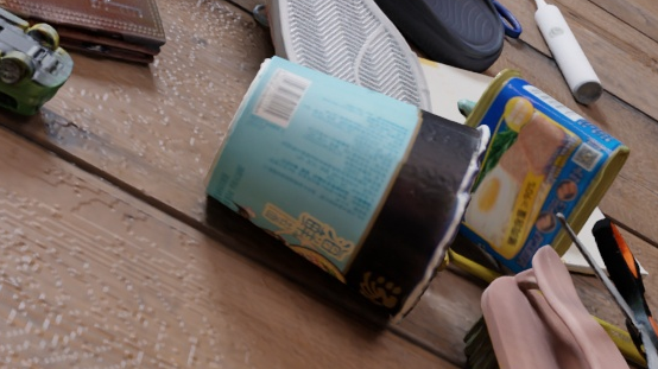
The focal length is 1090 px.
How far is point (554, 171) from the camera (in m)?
0.619
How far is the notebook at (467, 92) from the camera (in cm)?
78.3
